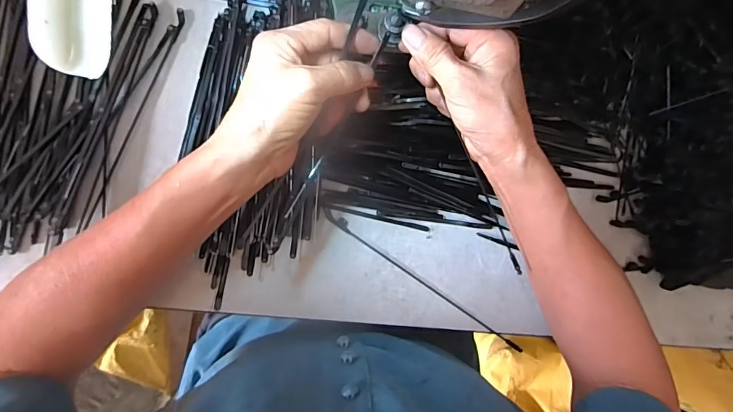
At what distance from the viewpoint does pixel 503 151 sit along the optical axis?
280mm

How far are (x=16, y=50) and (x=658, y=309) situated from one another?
22.24 inches

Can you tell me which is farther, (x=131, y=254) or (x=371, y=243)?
(x=371, y=243)

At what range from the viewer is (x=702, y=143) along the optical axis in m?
0.348

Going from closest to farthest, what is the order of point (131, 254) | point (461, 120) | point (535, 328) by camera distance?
point (131, 254) < point (461, 120) < point (535, 328)

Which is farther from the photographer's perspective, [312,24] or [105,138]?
[105,138]

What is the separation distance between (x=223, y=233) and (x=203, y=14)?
17.3 centimetres

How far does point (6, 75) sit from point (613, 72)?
465 mm

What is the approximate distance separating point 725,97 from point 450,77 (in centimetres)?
24.0

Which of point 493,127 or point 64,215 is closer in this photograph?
point 493,127

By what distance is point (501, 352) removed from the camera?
2.900 ft

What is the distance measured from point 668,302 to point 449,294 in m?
0.202

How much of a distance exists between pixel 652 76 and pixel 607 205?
11.4 cm

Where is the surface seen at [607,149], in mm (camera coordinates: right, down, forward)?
(214, -50, 376)

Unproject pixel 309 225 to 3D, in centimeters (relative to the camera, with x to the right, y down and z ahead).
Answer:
(-4.5, 1.5, 34.7)

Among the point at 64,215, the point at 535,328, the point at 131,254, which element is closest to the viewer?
the point at 131,254

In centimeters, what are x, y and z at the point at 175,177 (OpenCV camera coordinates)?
(-10.9, -1.6, 25.3)

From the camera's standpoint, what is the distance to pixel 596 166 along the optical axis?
0.386 metres

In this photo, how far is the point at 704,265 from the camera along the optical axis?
1.159 feet

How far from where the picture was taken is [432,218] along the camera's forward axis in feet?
1.197

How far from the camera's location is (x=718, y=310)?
387 mm

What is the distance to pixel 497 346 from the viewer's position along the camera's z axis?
91.7 centimetres

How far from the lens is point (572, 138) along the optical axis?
0.381 m
